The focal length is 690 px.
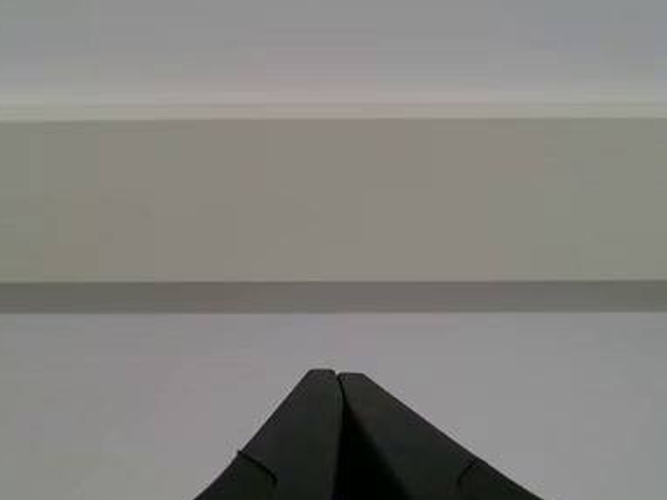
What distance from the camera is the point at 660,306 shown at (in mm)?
488

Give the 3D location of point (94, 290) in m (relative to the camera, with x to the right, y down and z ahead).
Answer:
(-0.166, 0.028, 0.461)

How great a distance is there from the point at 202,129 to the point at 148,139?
0.036 metres

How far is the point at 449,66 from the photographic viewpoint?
44.4 cm

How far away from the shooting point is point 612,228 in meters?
0.470

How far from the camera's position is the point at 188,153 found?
438 millimetres

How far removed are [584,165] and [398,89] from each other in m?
0.130

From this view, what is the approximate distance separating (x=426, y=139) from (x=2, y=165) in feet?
0.909

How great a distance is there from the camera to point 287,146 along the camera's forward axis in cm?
44.2

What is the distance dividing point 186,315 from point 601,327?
0.286 m

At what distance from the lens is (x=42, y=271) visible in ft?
1.484

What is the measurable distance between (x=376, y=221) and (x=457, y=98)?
94mm

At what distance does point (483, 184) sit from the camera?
0.457 m

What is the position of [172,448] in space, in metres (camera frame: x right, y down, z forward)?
(-0.117, 0.145, 0.484)

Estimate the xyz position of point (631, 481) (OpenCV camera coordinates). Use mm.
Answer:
(214, 167, 508)

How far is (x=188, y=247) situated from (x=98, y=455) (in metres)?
0.172

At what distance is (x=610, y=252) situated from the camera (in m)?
0.474

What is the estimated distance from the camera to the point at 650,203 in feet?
1.532
